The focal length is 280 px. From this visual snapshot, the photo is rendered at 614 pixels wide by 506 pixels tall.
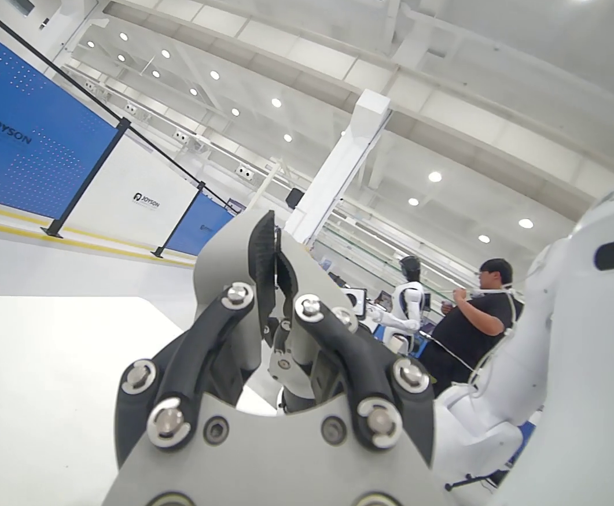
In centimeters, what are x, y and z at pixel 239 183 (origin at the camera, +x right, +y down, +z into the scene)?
(-161.4, -166.8, 642.7)

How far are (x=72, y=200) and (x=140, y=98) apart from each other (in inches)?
208.18

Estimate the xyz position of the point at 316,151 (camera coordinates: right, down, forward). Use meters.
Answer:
(0.209, -2.270, 6.115)

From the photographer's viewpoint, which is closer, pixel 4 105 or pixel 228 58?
pixel 4 105

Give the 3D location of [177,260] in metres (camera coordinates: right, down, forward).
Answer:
(-1.904, 0.115, 3.955)

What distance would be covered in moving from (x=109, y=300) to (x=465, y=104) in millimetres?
4140

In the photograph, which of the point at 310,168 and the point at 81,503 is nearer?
the point at 81,503

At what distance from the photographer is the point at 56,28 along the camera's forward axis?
4.624 metres

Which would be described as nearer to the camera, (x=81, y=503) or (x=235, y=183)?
(x=81, y=503)

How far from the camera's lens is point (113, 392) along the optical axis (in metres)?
0.413

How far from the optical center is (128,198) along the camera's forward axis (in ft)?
8.672

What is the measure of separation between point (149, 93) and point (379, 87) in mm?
5433

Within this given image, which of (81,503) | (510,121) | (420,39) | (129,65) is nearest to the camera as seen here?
(81,503)

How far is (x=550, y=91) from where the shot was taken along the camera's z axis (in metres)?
2.797

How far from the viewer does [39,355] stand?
0.372 m

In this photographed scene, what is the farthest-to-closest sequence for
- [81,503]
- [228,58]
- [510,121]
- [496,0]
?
[228,58] → [510,121] → [496,0] → [81,503]

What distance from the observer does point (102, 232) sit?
2.579m

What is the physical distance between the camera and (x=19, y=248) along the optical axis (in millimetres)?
1574

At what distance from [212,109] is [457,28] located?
515.9cm

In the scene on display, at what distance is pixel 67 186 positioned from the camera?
2016 millimetres

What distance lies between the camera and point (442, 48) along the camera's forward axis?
9.890 ft

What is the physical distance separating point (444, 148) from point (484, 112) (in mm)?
716

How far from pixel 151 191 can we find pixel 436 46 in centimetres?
360.7
